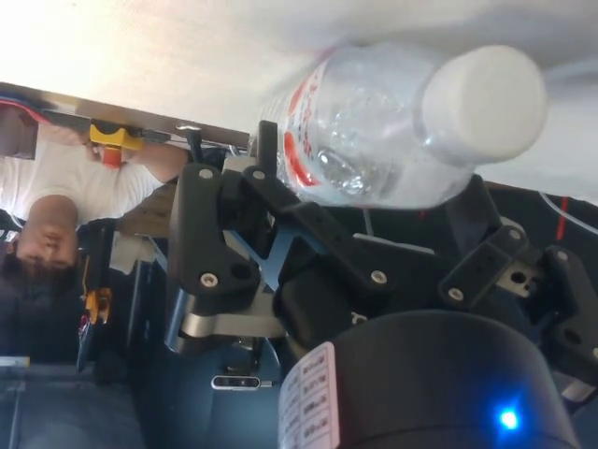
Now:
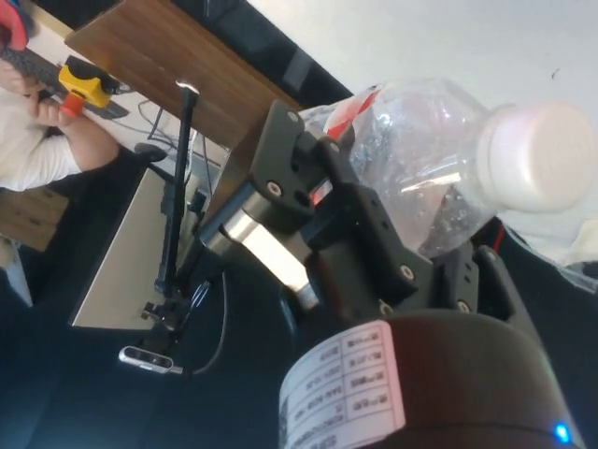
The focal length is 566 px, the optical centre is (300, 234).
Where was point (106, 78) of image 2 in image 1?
[128, 126]
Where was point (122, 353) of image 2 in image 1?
[212, 383]
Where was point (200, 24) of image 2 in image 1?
hidden
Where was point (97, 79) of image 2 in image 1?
[122, 130]
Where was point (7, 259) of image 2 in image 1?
[148, 252]
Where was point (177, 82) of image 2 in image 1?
[178, 127]
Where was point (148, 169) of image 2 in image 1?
hidden
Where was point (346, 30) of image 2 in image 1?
[241, 121]
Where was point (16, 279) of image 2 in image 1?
[164, 267]
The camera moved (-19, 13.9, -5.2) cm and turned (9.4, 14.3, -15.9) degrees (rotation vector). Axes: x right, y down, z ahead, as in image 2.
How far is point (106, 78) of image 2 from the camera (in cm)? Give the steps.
Match in image 1: (128, 126)
Lens distortion: small
With the camera's turn undone = (128, 126) rotated by (-9.4, -14.3, 15.9) degrees = (-6, 146)
Disparity in x = -6 - 106 = -112 px
Pixels from centre = -6 - 300 = -306 px
Depth = (focal length · move right - pixels from centre · move ahead) / disparity = (566 · (-19) - (-306) · (-5.2)) / (-112) = (-10754 - 1591.2) / (-112) = -12345.2 / (-112) = 110.2 cm
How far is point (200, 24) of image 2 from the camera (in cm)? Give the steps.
Match in image 1: hidden, so can't triangulate
Depth ≈ 72.6 cm
